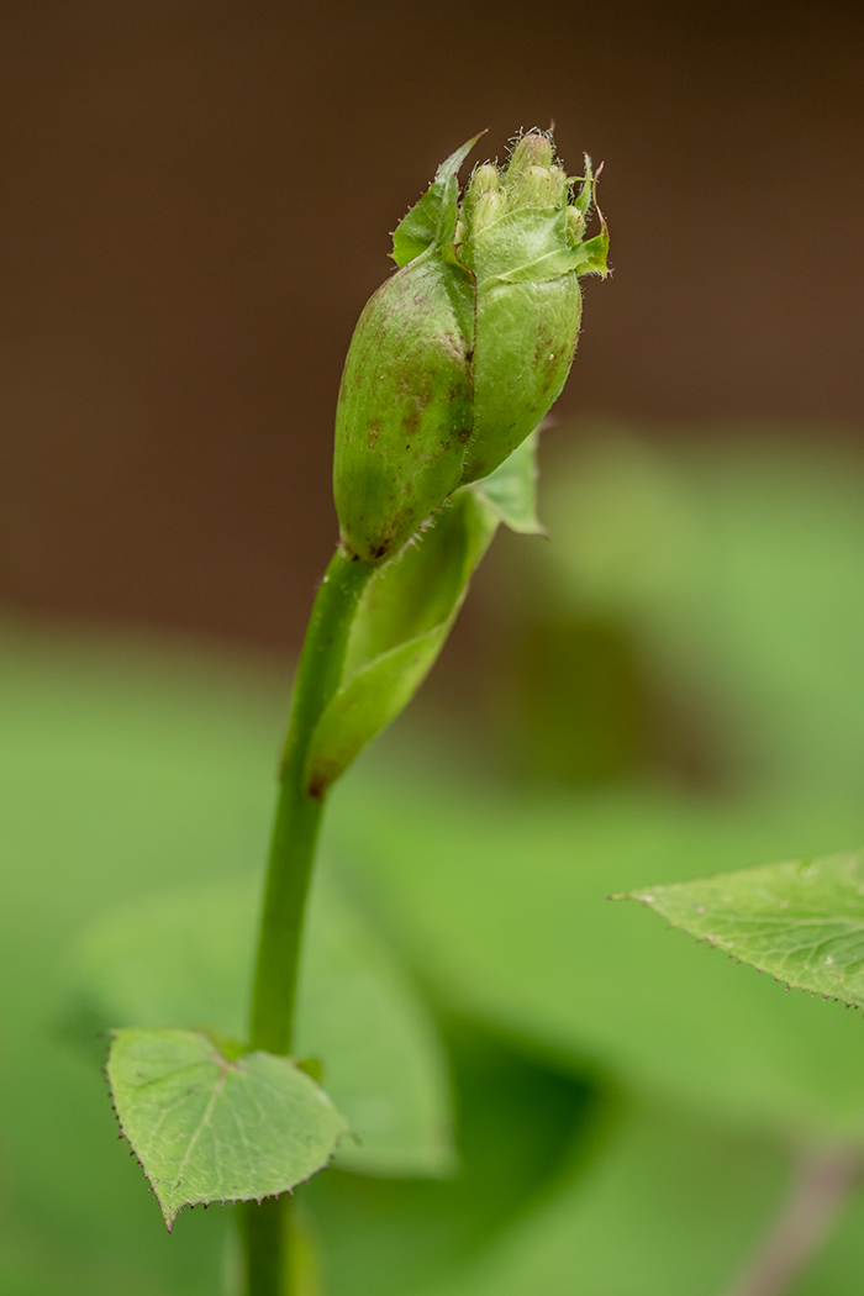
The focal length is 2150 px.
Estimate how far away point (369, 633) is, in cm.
25.6
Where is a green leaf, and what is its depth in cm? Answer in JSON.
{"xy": [331, 1022], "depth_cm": 35.1}
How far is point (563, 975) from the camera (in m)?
0.467
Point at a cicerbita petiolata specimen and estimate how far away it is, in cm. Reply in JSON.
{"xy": [463, 341], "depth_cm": 22.2}
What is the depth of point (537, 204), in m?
0.226
